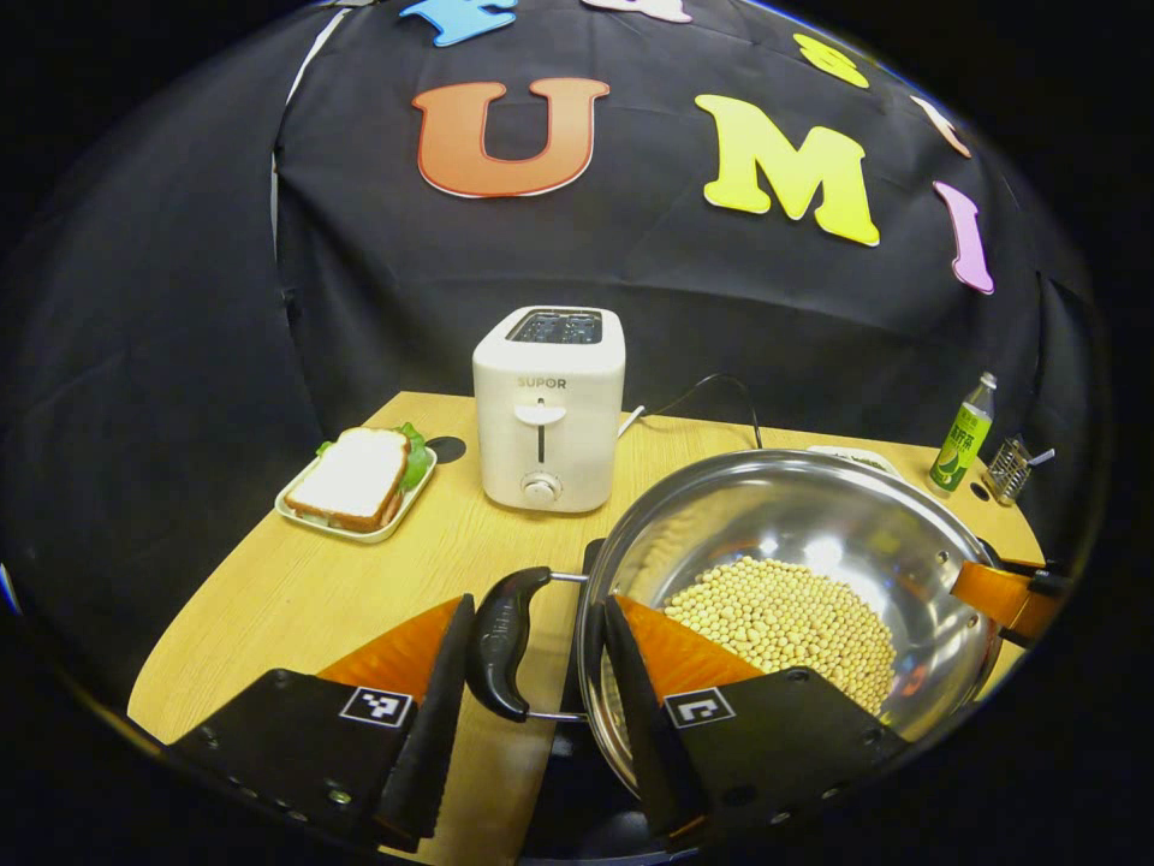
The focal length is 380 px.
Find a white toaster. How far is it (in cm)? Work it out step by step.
Position in the image: (551, 353)
Endpoints: (476, 408), (619, 408)
Size in the image = 619 − 476 = 143 px
True size ≈ 10.8 cm
Distance = focal length × true size ÷ size in the image = 380 × 10.8 ÷ 143 = 28.7 cm
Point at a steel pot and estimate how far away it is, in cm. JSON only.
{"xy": [797, 506], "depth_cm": 21.5}
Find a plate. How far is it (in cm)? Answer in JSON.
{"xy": [380, 533], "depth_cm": 28.5}
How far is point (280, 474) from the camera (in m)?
0.556
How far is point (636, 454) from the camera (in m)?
0.433
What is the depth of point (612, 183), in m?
0.439
